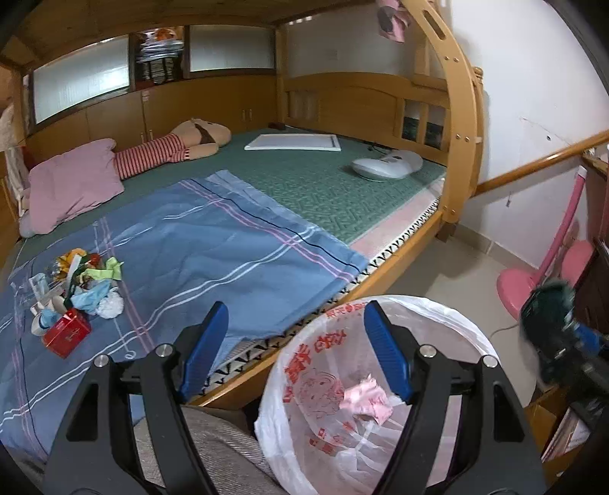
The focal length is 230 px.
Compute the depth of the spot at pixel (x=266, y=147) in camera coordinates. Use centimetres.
112.6 cm
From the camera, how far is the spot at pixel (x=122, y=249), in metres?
0.456 m
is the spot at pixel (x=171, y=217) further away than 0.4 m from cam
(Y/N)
Y
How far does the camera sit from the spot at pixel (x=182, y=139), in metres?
1.046 m
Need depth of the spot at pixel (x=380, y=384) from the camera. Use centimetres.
29.9 cm
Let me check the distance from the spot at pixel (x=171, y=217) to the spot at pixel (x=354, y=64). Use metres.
1.399 m
